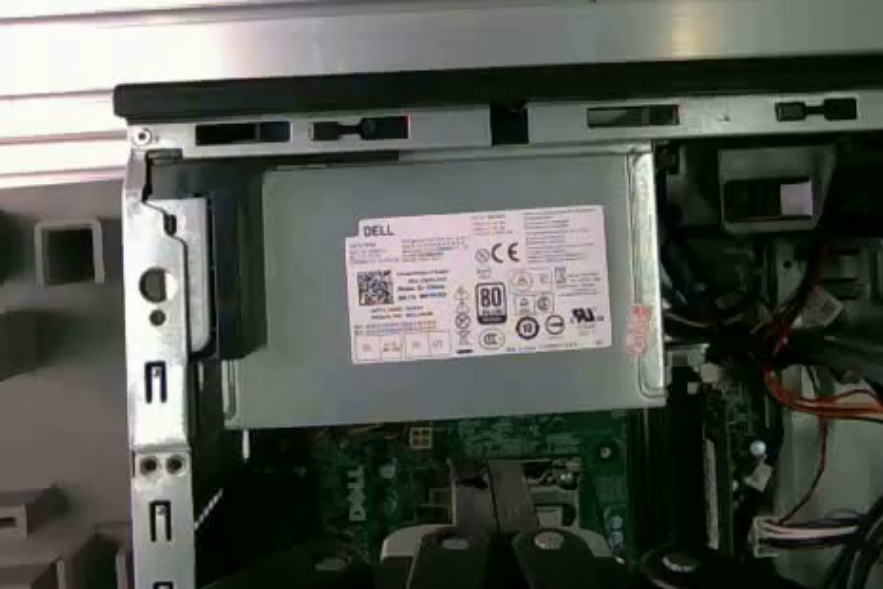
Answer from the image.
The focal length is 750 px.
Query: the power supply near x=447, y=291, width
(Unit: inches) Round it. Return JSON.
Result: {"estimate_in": 3}
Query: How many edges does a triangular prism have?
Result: A triangular prism has nine edges.
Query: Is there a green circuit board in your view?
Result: Yes, there is.
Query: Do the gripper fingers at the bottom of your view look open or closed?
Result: Nearly or fully closed
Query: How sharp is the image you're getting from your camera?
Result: It's somewhat soft and grainy, so the smallest print is hard to read.
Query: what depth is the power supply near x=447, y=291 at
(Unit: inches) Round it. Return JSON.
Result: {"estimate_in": 9}
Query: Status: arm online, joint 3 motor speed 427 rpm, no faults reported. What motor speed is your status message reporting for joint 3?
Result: The status message reports a joint 3 motor speed of 427 rpm.
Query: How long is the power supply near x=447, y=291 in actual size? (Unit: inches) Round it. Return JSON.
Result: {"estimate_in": 5}
